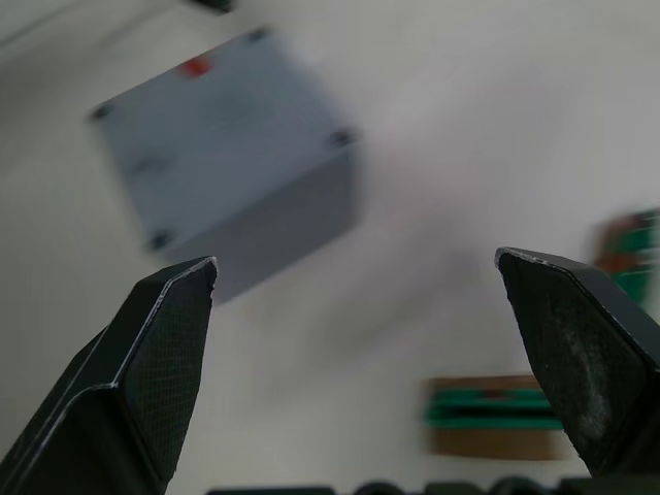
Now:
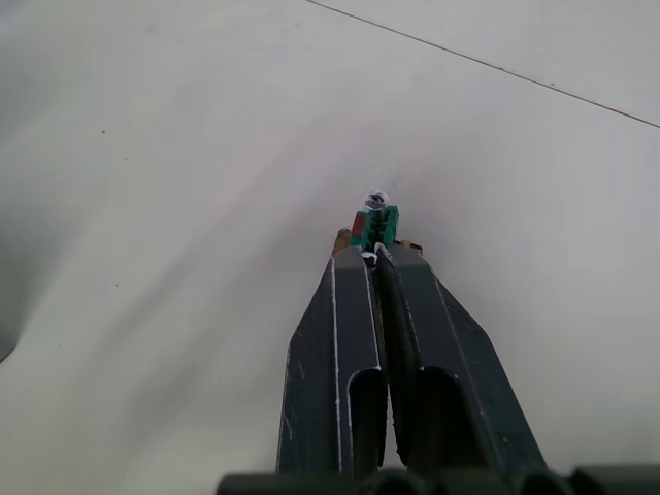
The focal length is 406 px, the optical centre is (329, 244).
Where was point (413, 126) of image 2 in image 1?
[644, 133]
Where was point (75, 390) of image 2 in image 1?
[366, 264]
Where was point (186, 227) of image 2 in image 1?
[448, 173]
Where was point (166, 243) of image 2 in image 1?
[433, 181]
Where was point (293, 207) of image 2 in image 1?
[533, 178]
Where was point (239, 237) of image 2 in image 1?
[489, 190]
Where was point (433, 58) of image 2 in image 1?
out of view
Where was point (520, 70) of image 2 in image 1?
out of view
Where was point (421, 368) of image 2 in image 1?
on the gripper
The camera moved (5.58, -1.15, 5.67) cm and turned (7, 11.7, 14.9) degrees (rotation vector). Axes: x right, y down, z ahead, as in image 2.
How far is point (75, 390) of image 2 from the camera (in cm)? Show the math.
Match in image 1: (366, 264)
Lens distortion: small
With the camera's turn undone = (366, 264) rotated by (-7, -11.7, -14.9) degrees = (294, 314)
Disparity in x = 294 - 75 = 219 px
Pixels from centre = 294 - 329 = -35 px
Depth = (focal length × move right - pixels from centre × move ahead) / disparity = (406 × 5.58 - (-35) × 5.67) / 219 = (2265.48 - (-198.45)) / 219 = 2463.93 / 219 = 11.3 cm
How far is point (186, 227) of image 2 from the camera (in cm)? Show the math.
Match in image 1: (448, 173)
Lens distortion: small
With the camera's turn undone = (448, 173) rotated by (-7, -11.7, -14.9) degrees = (347, 208)
Disparity in x = 347 - 186 = 161 px
Pixels from centre = 347 - 329 = 18 px
Depth = (focal length × move right - pixels from centre × move ahead) / disparity = (406 × 5.58 - 18 × 5.67) / 161 = (2265.48 - 102.06) / 161 = 2163.42 / 161 = 13.4 cm
